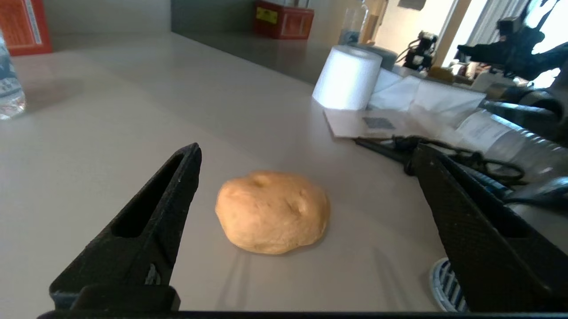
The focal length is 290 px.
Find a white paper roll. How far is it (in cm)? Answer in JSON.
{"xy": [347, 77], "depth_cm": 47.6}
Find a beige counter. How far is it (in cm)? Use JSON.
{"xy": [110, 133], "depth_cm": 31.5}
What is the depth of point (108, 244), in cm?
7.3
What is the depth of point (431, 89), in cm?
45.0
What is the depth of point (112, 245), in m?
0.073
